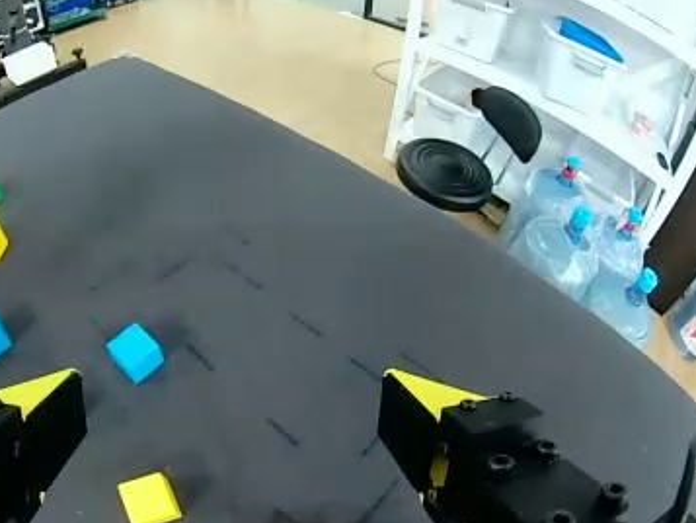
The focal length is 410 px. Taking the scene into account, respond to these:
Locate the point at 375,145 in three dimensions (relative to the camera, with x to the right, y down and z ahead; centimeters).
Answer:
(13.8, -52.7, 185.4)

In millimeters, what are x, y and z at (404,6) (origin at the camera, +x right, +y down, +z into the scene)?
(595, -2095, 2992)

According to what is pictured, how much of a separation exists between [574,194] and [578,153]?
1.372ft

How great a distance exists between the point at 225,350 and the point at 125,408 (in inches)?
3.68

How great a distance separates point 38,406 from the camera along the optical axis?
0.217 feet

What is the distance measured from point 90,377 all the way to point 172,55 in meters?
2.62

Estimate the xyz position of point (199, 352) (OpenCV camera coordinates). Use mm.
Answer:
(-116, 75, 311)

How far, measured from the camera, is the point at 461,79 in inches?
61.22

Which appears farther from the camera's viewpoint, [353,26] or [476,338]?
[353,26]

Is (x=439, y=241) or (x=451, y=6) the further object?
(x=451, y=6)

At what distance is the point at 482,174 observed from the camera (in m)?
1.21

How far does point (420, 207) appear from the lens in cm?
46.6

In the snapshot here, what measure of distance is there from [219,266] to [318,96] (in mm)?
1941

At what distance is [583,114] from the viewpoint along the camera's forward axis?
116.1 cm

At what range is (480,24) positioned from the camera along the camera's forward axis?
1200mm

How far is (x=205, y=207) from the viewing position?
0.41 meters

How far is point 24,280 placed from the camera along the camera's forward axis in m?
0.31

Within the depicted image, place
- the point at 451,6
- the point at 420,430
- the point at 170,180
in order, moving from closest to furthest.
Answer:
the point at 420,430
the point at 170,180
the point at 451,6

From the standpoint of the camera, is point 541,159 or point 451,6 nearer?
point 451,6

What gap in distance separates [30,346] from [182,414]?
0.505ft

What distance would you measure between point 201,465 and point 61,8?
3.92 metres

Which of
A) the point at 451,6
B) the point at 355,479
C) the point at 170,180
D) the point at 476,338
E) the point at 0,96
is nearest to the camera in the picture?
the point at 355,479

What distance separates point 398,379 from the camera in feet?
0.35
